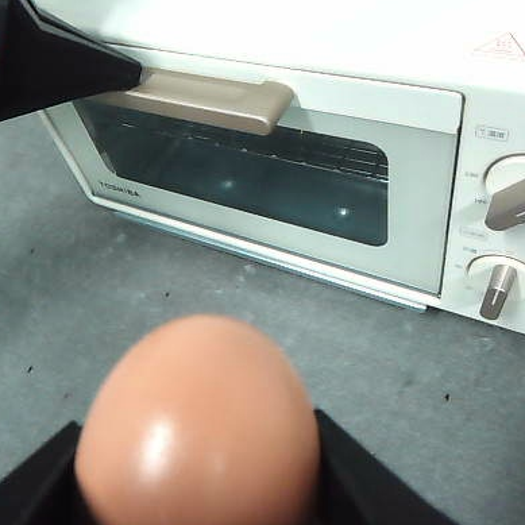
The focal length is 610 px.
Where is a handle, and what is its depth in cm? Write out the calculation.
Location: (209, 101)
Edge pixels: (185, 120), (193, 74)
Span in the image = √((193 − 185)² + (120 − 74)²) = 47 px
Real span ≈ 2.6 cm
Depth = focal length × real span / span in the image = 610 × 2.6 / 47 = 33.7 cm
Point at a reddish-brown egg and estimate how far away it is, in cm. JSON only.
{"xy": [196, 467], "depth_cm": 8.8}
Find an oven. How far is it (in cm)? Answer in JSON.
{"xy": [290, 35], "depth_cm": 29.9}
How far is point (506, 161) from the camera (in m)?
0.27
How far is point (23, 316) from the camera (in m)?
0.51
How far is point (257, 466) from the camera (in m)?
0.09
